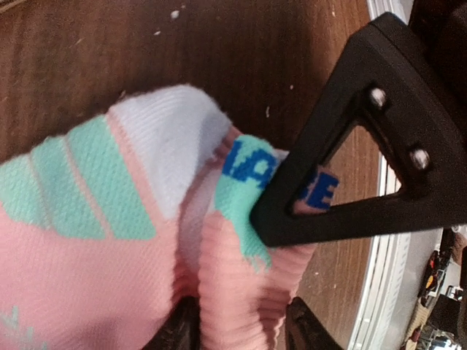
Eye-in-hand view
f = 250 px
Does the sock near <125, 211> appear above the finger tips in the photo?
yes
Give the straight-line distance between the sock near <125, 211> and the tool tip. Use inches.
2.5in
